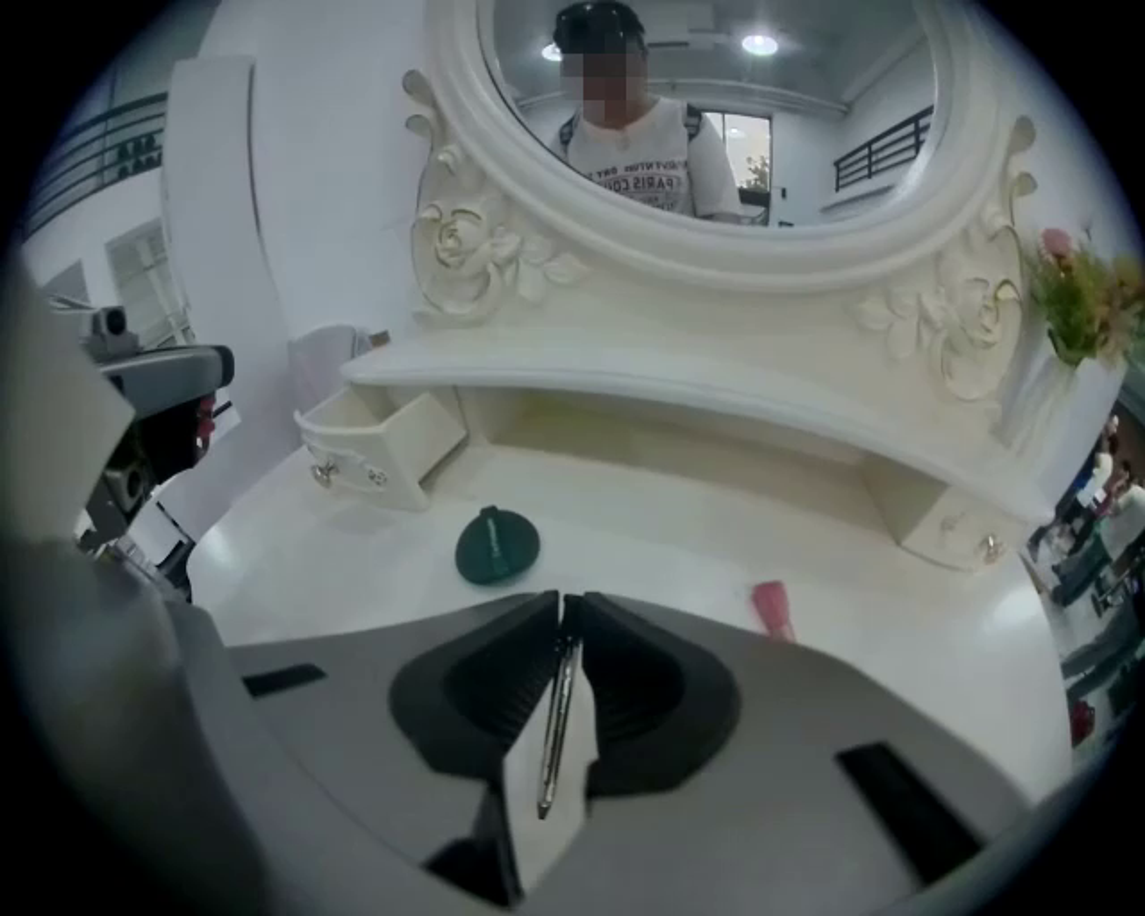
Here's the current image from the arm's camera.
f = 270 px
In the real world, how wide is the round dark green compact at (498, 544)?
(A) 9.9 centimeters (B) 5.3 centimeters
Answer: (B) 5.3 centimeters
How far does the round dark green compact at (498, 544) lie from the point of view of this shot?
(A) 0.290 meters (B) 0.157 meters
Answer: (B) 0.157 meters
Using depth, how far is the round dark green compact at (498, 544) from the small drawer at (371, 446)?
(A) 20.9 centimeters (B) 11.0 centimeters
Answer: (B) 11.0 centimeters
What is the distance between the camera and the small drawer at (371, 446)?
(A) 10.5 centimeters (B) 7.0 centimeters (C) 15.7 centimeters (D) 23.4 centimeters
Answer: (C) 15.7 centimeters
